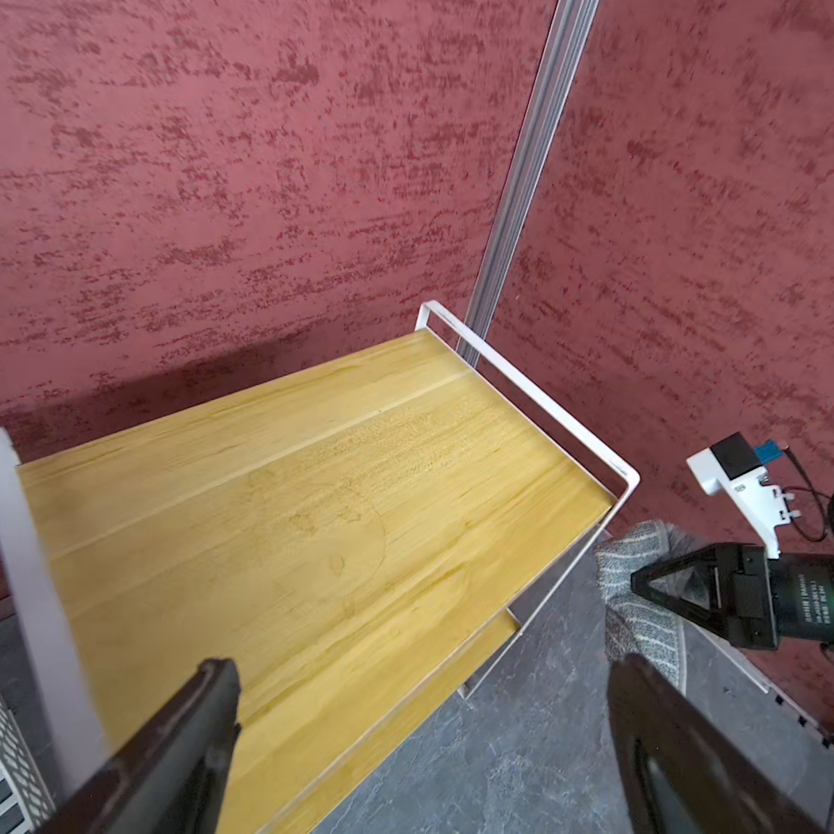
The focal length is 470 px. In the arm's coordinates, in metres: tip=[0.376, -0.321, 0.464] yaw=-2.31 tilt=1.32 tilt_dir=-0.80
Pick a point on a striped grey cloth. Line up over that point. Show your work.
Striped grey cloth: pixel (644, 630)
Where the gripper would land: (356, 814)
Error right in the picture ≈ 0.237 m
Error up in the picture ≈ 0.142 m
Picture right, in the arm's axes = (cos(yaw), sin(yaw)) = (cos(-2.31), sin(-2.31)) = (-0.674, -0.739)
Picture up, in the arm's axes = (-sin(yaw), cos(yaw)) = (0.739, -0.674)
Move = error right · picture right + error up · picture up = 0.237 · (-0.674, -0.739) + 0.142 · (0.739, -0.674) = (-0.055, -0.271) m
Target = tip + move = (0.376, -0.321) + (-0.055, -0.271) = (0.321, -0.592) m
Distance to move = √((-0.055)² + (-0.271)²) = 0.277 m
Lined up before the move (within 0.02 m)? 0.277 ≥ 0.02, so no
